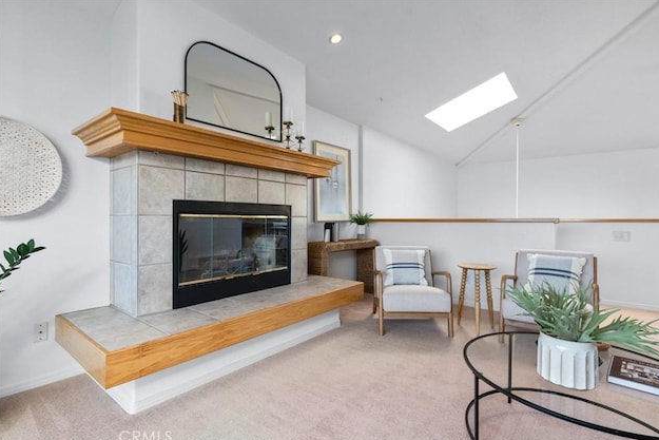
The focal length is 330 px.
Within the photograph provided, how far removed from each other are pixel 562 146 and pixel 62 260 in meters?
7.49

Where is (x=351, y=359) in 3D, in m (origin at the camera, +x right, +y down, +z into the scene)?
(0.17, 1.09, 2.54)

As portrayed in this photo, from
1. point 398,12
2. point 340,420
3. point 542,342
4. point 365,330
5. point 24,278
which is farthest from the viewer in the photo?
point 365,330

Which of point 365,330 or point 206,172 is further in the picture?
point 365,330

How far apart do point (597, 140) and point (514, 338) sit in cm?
563

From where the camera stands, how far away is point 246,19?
8.93ft

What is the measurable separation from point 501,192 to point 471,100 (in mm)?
3245

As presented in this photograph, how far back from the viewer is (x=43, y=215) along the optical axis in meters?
2.16

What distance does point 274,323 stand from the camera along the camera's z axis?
7.89 ft

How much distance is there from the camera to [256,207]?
9.48 ft

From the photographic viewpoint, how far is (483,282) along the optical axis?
13.0ft

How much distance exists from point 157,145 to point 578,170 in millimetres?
7525

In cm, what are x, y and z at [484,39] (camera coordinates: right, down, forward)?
(146, -169, 306)

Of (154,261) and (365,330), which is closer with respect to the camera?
(154,261)

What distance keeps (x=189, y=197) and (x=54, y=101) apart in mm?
1054

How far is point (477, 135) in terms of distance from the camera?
5882 millimetres

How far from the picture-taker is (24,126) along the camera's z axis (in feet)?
6.81

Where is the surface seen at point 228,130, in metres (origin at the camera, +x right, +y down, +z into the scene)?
(-0.85, -0.75, 2.76)

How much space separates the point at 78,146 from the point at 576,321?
3107 millimetres

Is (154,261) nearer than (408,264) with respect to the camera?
Yes

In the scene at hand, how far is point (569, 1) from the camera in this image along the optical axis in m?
2.68

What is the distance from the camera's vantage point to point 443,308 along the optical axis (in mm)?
2955

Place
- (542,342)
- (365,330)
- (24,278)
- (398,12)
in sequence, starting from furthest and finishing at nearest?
(365,330) → (398,12) → (24,278) → (542,342)
